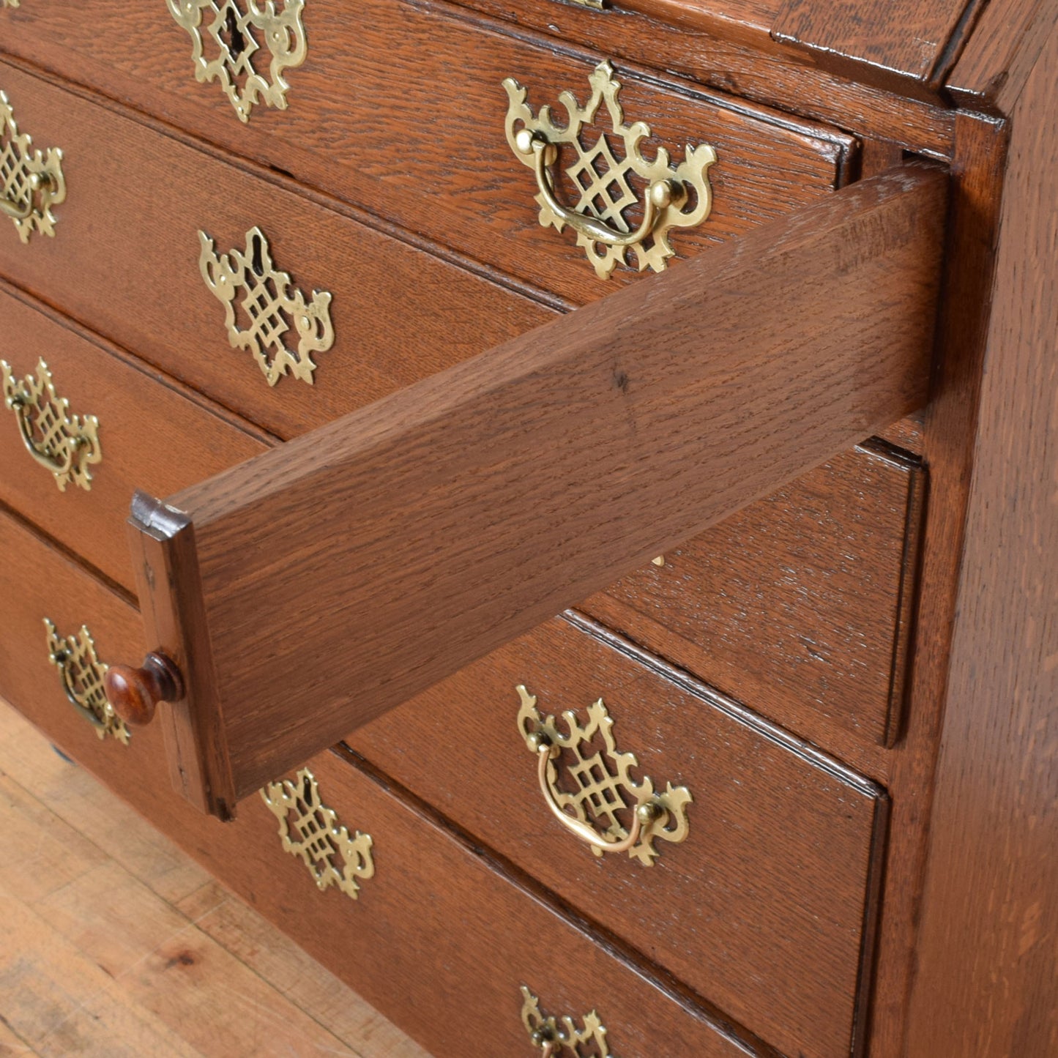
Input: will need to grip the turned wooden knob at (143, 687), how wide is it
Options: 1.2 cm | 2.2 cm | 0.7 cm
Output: 2.2 cm
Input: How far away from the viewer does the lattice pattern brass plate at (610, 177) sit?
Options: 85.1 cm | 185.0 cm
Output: 85.1 cm
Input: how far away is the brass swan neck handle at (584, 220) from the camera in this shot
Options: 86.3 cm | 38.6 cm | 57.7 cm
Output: 86.3 cm
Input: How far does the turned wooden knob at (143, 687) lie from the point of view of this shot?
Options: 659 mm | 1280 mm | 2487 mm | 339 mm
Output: 659 mm
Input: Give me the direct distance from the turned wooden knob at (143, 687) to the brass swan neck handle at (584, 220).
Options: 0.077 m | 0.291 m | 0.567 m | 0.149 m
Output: 0.291 m
